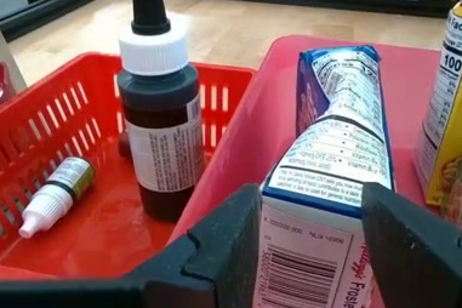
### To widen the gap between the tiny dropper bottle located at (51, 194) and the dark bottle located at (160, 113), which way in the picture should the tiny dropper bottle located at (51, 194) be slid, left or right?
Left

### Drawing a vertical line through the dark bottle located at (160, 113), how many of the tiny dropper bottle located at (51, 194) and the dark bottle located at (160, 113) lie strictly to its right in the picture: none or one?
None

